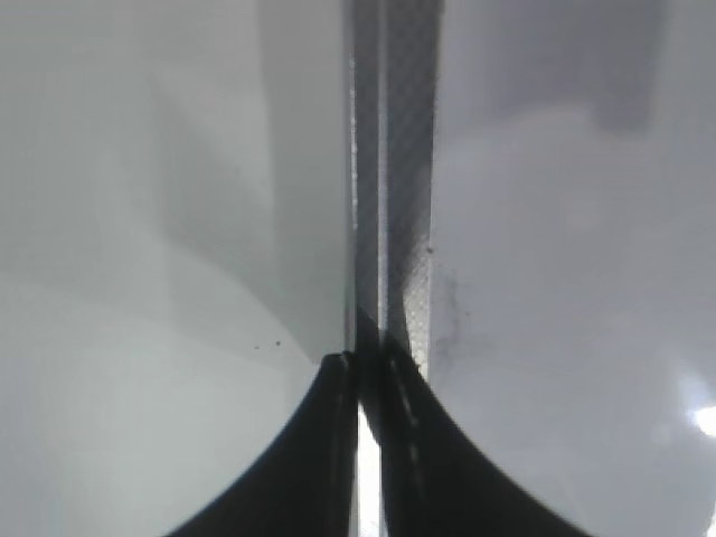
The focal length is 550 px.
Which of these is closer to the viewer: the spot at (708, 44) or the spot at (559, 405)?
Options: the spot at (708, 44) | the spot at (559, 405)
the spot at (708, 44)
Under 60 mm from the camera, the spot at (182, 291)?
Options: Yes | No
No
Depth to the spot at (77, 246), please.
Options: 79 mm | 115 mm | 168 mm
115 mm
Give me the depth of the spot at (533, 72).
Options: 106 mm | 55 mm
106 mm
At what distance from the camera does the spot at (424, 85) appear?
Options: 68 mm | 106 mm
106 mm
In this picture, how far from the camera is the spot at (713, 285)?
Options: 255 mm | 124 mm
124 mm
